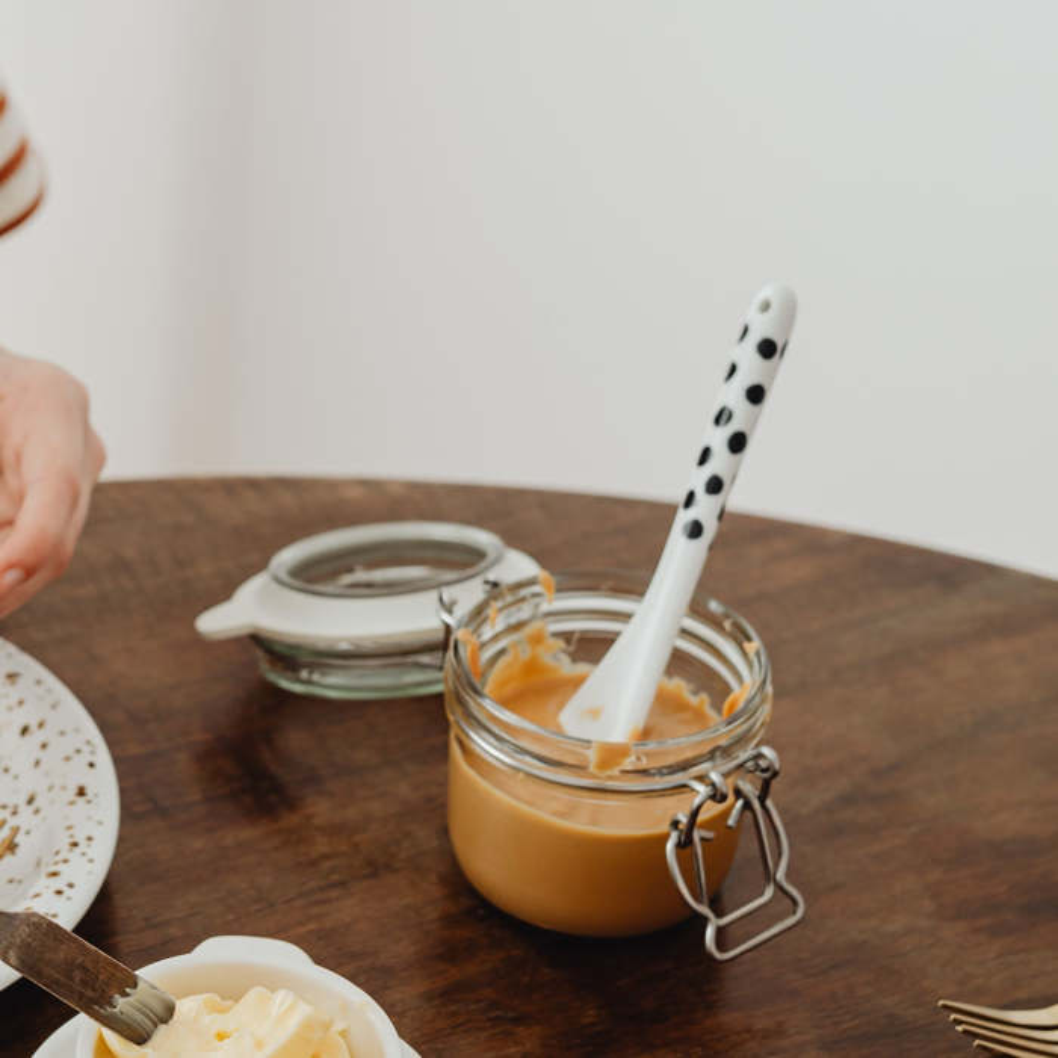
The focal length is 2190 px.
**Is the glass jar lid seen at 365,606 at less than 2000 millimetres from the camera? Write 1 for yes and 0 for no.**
1

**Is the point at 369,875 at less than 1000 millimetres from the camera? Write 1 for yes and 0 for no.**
1

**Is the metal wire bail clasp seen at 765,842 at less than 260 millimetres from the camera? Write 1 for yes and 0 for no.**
0

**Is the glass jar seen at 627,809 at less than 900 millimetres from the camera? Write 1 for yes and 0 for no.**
1

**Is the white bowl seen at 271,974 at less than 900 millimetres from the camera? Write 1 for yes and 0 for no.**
1

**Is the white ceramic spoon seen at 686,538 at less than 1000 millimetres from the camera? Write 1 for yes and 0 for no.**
1

